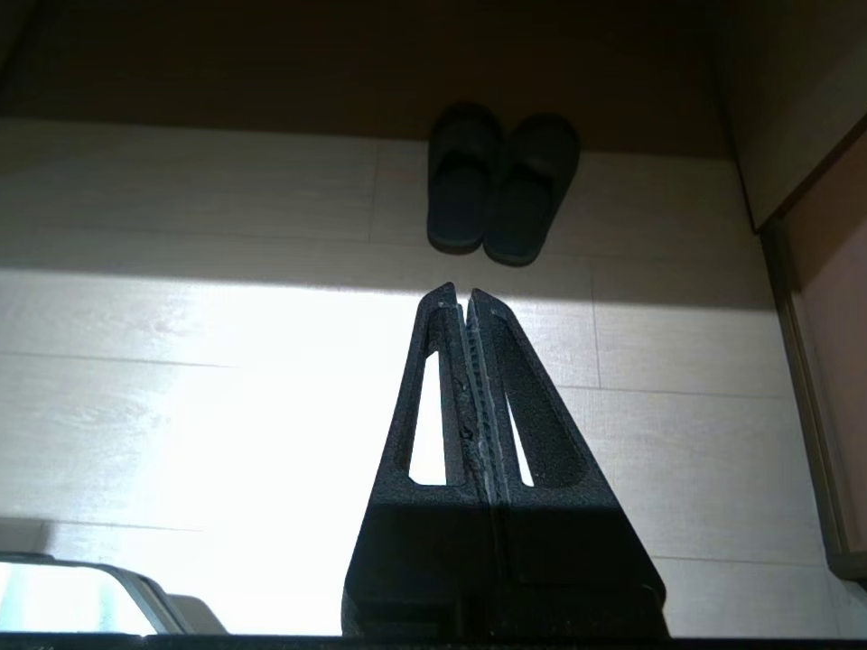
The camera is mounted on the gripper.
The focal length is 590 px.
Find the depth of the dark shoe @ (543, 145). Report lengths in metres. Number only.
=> 0.827
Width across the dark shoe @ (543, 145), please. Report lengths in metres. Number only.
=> 0.096
